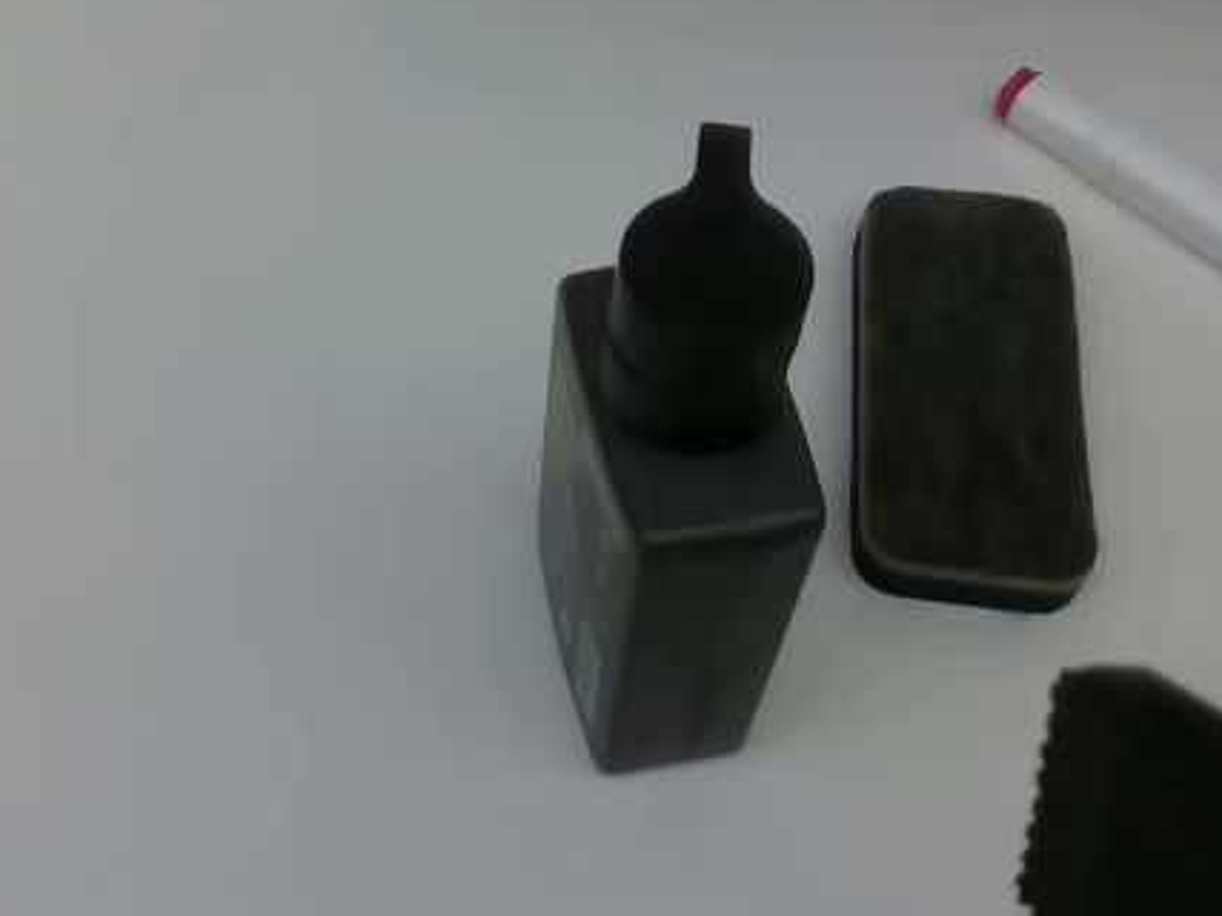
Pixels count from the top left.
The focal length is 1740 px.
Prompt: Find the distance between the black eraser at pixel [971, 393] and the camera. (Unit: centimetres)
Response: Looks like 41cm.

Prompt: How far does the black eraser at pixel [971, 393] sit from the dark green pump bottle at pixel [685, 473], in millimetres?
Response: Looks like 137mm.

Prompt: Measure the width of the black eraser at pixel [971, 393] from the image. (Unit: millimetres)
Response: Approximately 52mm.

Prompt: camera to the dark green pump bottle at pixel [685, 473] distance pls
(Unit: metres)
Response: The depth is 0.30m.

